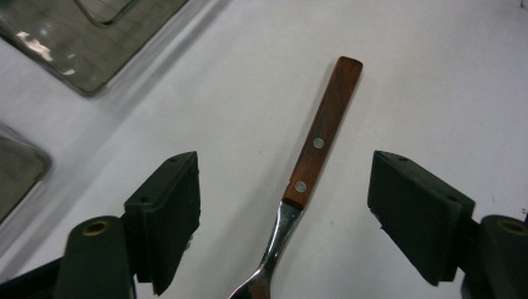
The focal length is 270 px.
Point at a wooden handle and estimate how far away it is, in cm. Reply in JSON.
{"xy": [346, 70], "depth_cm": 16.6}
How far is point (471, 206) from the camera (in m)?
0.06
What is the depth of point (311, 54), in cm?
17.9
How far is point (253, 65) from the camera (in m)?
0.18
